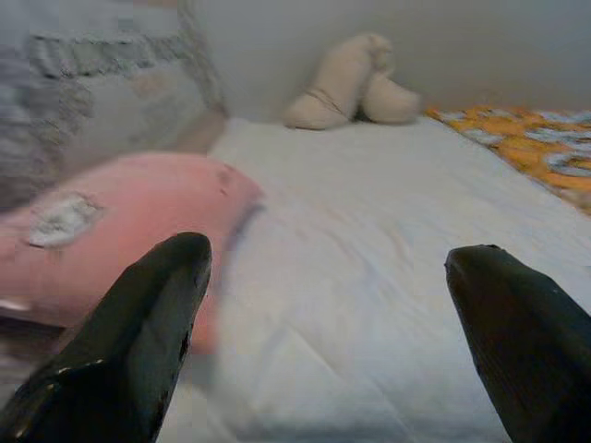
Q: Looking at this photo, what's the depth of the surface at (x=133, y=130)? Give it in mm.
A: 759
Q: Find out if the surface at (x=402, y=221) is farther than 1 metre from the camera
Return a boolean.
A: False
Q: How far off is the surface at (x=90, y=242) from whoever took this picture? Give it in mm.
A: 374
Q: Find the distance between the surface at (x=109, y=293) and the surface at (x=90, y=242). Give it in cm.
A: 35.0
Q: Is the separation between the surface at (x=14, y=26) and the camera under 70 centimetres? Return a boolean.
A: True
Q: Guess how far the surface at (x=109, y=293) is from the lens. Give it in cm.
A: 7.0
